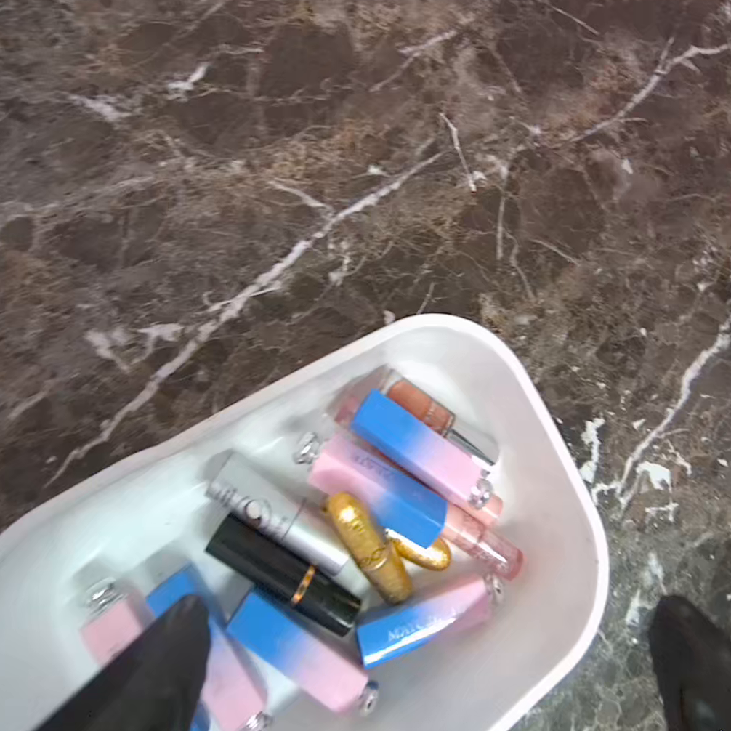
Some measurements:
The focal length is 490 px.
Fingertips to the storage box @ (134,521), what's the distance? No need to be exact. 20 cm
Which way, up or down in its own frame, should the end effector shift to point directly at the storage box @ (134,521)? down
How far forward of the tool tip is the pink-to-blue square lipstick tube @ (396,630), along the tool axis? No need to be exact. 9 cm
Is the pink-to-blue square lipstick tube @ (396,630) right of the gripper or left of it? left
